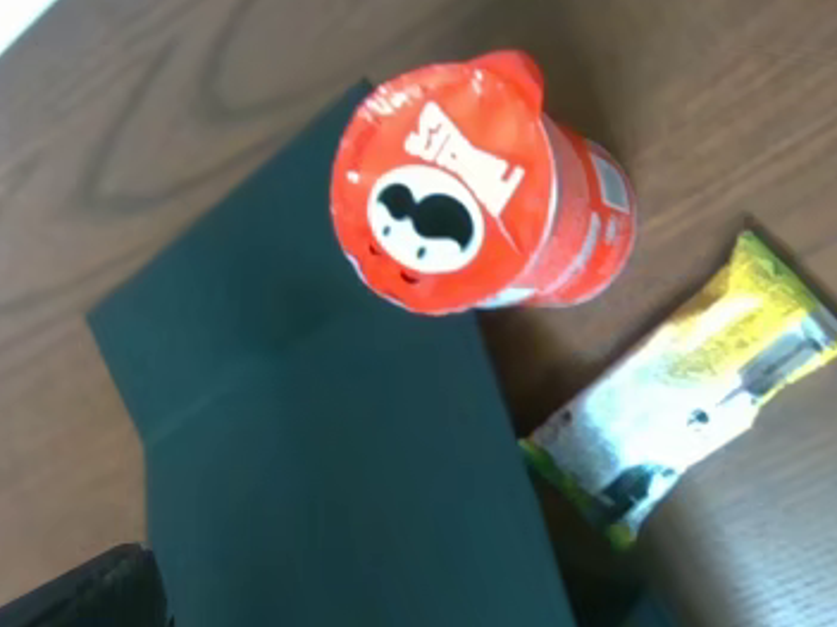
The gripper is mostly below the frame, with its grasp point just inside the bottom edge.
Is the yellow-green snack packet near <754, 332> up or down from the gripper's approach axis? down
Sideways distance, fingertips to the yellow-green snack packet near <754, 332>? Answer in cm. right by 7.6 cm
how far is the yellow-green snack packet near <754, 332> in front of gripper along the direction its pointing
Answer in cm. roughly 16.4 cm
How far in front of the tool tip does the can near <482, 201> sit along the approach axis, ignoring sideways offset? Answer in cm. roughly 13.8 cm
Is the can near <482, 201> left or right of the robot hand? left
